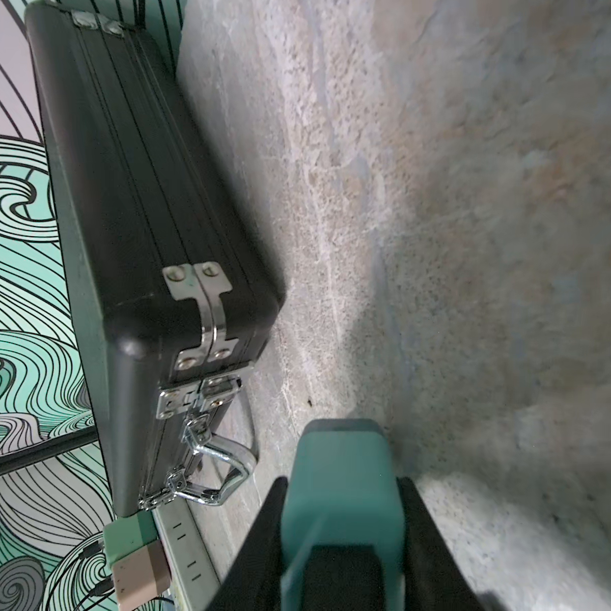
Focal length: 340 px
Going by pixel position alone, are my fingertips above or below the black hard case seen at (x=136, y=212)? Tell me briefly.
The fingertips appear below the black hard case seen at (x=136, y=212) in the camera image.
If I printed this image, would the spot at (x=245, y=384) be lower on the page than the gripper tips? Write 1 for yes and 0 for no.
0.
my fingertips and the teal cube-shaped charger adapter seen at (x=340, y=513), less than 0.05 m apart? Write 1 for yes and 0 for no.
1
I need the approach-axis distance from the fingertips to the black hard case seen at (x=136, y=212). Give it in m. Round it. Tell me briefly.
0.07 m forward.
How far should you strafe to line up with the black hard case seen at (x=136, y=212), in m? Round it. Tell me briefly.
It's 0.08 m to the left.
